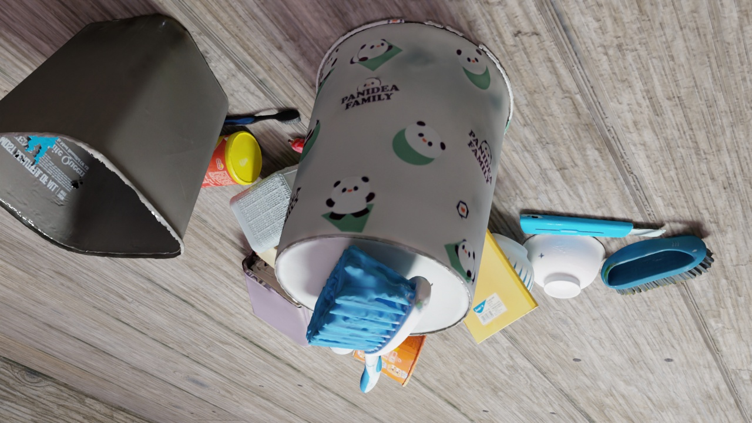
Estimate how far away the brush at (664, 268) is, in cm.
73.2
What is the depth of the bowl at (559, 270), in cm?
78.4
